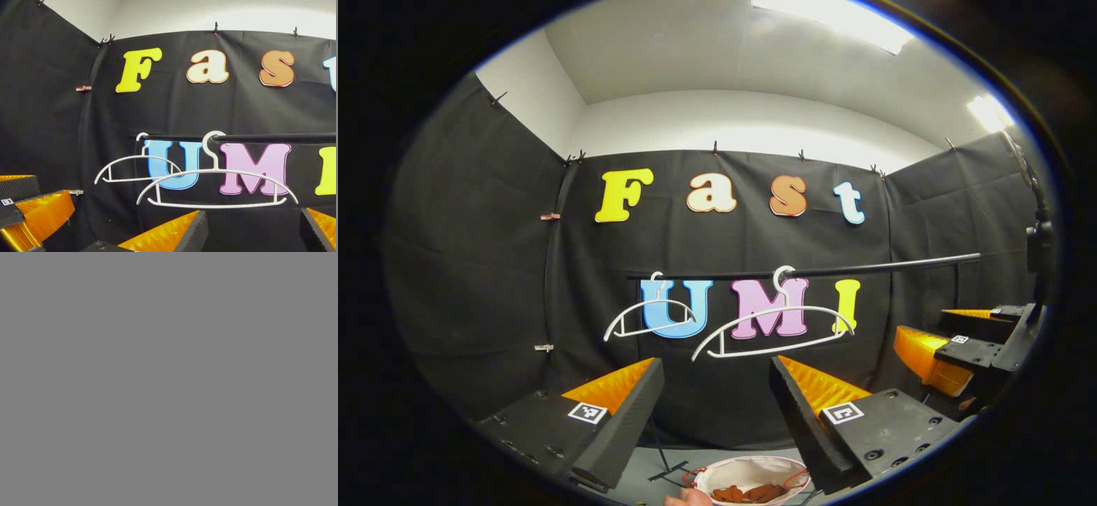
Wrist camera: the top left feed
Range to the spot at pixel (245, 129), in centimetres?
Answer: 90.7 cm
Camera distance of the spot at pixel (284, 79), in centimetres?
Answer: 87.8 cm
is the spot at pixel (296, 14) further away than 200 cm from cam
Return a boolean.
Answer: False
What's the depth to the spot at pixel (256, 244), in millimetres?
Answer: 791 mm
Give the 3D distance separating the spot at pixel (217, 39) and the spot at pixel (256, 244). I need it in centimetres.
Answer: 137.0 cm
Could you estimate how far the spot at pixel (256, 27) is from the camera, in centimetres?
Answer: 110.8 cm
